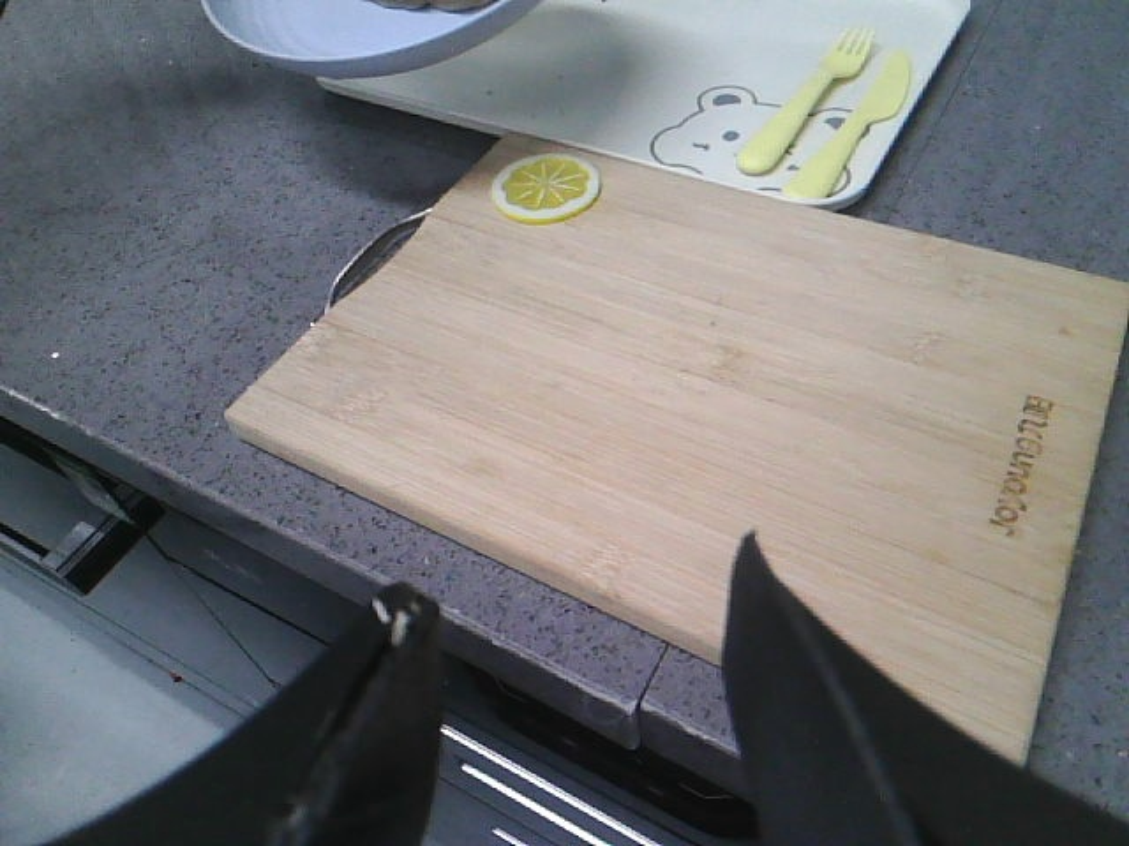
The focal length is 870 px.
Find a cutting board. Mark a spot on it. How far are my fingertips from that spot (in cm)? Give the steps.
Where the fingertips would meet: pixel (581, 640), depth ≈ 11.7 cm
Cutting board: pixel (653, 378), depth ≈ 37.5 cm
Forward = object depth − fingertip depth = 37.5 − 11.7 = 25.8 cm
Right of the fingertips ≈ 3.8 cm
Down from the fingertips ≈ -4.3 cm
Total distance = √(forward² + right² + down²) = √(25.8² + 3.8² + (-4.3)²) = 26.4 cm
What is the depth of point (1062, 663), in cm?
29.7
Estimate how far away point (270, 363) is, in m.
0.42
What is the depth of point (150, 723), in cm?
109.0
